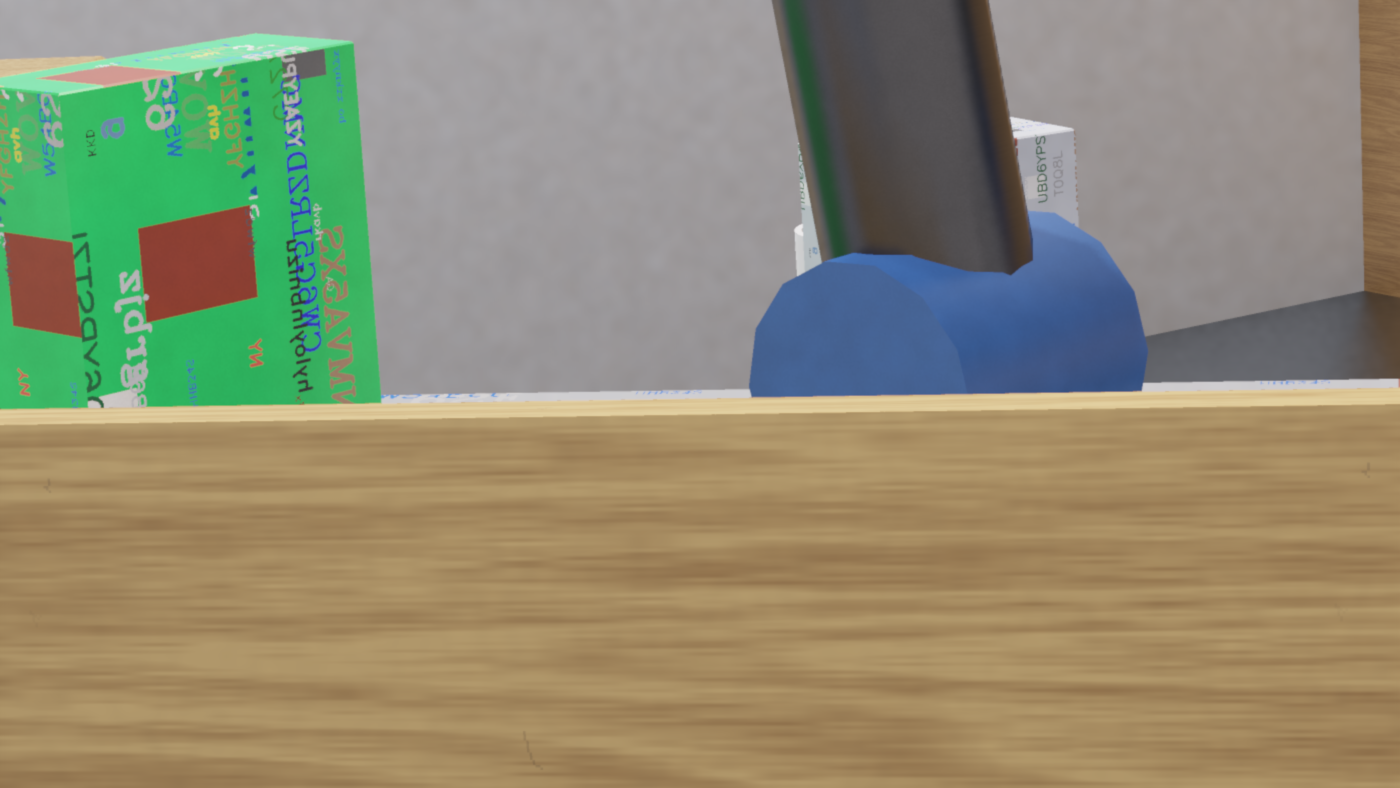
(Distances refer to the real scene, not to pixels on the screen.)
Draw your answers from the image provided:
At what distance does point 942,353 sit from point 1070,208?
0.288 meters

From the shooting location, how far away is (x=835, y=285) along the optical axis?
1.431m

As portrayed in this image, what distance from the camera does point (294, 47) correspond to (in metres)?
1.558

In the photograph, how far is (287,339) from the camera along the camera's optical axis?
5.117ft

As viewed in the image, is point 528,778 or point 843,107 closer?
point 528,778

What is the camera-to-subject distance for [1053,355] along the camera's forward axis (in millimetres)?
1441

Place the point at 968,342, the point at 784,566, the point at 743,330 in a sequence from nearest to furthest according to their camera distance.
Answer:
the point at 784,566 → the point at 968,342 → the point at 743,330

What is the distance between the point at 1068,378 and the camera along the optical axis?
144.6cm

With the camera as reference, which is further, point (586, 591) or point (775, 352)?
point (775, 352)

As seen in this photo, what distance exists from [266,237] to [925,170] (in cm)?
28.3

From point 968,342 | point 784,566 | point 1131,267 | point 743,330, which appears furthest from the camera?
point 1131,267

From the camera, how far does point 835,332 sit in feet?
4.711

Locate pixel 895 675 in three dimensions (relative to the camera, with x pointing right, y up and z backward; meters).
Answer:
(0.056, -0.081, -1.110)

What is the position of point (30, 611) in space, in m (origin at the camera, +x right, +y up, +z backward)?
(-0.200, -0.065, -1.154)

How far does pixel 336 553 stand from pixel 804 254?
0.587 meters

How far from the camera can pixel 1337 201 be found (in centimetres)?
581.7

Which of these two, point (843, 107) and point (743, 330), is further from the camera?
point (743, 330)

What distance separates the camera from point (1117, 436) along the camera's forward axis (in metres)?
1.082

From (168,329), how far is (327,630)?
1.318ft

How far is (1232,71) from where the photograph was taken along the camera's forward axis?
566.2 cm

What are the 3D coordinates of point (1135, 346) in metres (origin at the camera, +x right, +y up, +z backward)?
(0.167, 0.018, -1.479)

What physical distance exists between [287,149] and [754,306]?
371.4 centimetres

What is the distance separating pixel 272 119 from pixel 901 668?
0.523 meters
